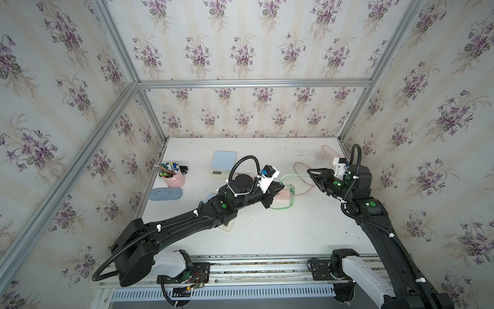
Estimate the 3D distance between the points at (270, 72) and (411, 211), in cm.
87.6
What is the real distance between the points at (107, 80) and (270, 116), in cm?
80.7
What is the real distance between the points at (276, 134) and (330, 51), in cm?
53.8
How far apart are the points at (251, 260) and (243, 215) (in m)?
0.192
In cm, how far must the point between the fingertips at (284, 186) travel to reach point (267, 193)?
10.8
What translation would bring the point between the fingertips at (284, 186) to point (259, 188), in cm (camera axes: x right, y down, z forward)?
-9.4, -0.1, -6.2
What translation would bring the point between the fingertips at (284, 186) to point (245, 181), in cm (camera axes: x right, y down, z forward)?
-14.1, -3.6, -13.7
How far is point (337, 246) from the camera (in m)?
0.807
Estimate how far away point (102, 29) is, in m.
0.743
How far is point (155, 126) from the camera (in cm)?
113.9
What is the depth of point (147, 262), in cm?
41.3
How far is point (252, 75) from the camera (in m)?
0.964
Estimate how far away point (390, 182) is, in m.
0.886
